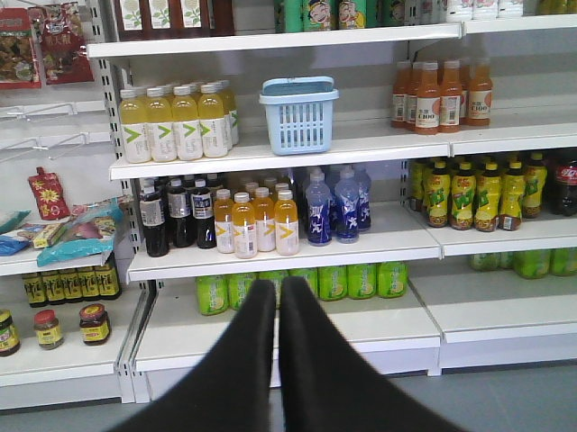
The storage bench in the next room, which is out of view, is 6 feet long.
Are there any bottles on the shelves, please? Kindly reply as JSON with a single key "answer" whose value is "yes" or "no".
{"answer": "yes"}
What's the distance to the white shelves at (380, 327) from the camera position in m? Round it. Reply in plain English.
Depth: 1.4 m.
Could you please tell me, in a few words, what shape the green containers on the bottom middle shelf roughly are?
Roughly rectangular, upright
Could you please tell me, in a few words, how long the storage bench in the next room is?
6 feet
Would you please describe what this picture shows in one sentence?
The picture shows white store-style shelves stocked with rows of colorful bottles, jars and packages, with a light blue basket on one of the upper shelves and a dark, blurry object in the foreground.
